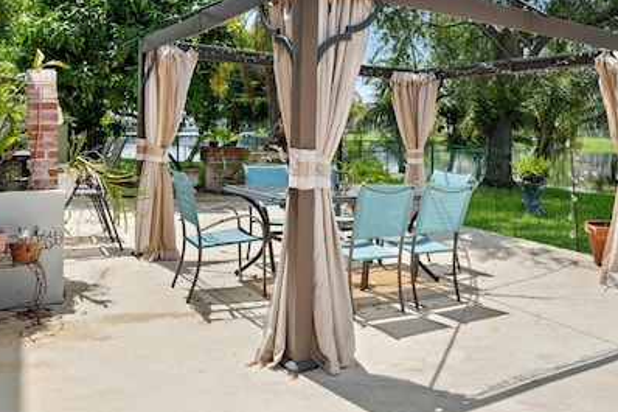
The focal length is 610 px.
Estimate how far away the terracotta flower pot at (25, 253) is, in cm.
392.4
